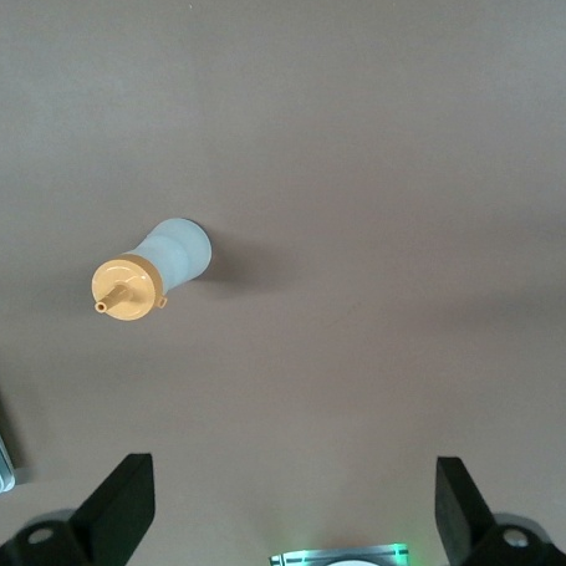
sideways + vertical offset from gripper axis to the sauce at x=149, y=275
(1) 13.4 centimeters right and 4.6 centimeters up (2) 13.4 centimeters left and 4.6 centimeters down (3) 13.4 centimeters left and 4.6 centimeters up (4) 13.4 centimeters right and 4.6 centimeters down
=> (3)
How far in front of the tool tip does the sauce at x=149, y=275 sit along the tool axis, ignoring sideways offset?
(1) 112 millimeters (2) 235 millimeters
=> (2)
